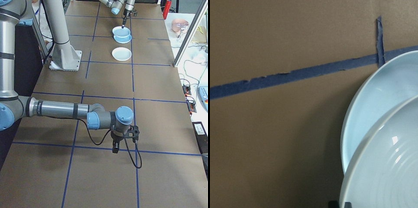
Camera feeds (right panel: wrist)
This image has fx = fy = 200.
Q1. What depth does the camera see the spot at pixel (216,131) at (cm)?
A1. Roughly 16.9 cm.

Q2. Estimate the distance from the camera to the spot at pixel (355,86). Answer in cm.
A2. Roughly 20.6 cm from the viewpoint.

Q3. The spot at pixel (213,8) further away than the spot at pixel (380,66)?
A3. No.

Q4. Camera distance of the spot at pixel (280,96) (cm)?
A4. I'd estimate 18.2 cm.

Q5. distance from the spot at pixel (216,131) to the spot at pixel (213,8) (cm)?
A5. Straight line: 9.4 cm.

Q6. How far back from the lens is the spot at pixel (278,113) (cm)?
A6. Approximately 18.4 cm.

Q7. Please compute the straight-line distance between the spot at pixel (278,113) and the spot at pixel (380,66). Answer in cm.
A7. Looks like 11.6 cm.

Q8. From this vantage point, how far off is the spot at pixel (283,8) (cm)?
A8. 17.3 cm, roughly.

